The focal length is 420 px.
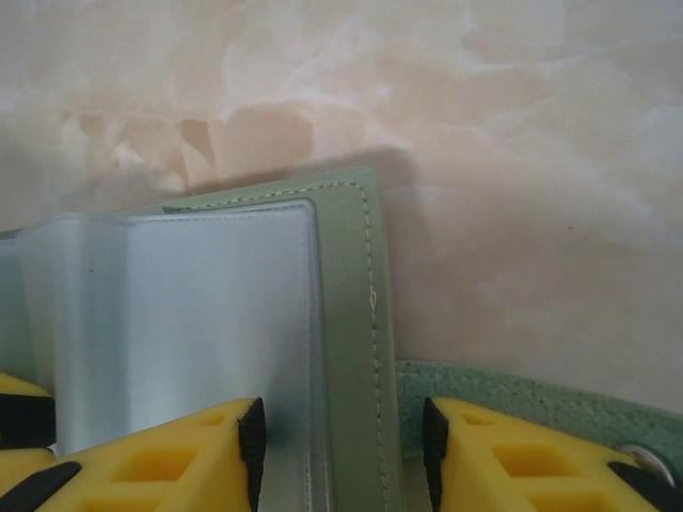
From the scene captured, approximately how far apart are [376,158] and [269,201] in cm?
2.7

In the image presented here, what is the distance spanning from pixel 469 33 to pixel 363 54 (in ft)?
0.08

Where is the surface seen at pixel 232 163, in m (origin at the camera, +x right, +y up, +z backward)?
(-0.029, 0.025, -0.110)

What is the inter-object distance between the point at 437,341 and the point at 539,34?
0.230 ft

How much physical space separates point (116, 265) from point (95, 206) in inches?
0.96

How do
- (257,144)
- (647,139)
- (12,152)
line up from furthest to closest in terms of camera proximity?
(12,152) → (257,144) → (647,139)

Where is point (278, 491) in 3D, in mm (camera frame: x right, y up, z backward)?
(-15, -54, -98)

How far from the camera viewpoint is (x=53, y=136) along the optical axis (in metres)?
0.13

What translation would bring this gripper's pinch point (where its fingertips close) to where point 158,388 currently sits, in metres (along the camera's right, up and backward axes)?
(-0.048, 0.002, -0.014)

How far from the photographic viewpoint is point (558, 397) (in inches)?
3.41

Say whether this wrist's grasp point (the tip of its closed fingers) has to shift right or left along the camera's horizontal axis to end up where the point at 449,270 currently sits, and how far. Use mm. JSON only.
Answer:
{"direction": "right", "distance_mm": 24}

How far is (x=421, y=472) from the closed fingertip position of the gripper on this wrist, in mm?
21

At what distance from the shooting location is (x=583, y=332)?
0.283 feet

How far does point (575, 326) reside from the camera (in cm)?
8.7

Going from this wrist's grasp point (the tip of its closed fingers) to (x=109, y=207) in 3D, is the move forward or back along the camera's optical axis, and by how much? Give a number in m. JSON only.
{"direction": "forward", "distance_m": 0.029}

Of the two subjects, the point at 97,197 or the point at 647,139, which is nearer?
the point at 647,139

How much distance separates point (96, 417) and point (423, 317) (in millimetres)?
91

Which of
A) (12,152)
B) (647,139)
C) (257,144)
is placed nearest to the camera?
(647,139)

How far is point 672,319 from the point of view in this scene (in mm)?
82

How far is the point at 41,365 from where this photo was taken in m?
0.12

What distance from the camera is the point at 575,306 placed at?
87mm

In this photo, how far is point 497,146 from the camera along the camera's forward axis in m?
0.09

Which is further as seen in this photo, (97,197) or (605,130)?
(97,197)

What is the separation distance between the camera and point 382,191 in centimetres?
9.9

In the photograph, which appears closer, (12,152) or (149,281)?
(149,281)

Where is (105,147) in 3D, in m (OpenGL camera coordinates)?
(-0.070, 0.033, -0.123)
